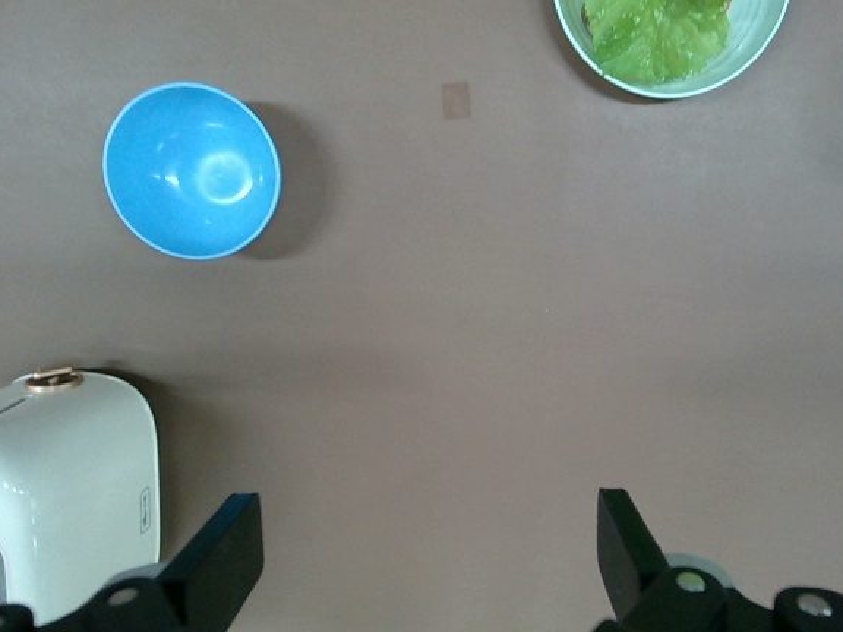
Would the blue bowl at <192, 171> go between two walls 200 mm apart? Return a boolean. True
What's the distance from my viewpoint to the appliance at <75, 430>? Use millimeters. 425 mm or so.
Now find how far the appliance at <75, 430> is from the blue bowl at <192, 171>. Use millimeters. That's roughly 223 mm.
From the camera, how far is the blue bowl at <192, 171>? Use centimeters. Somewhere near 47.9 cm.
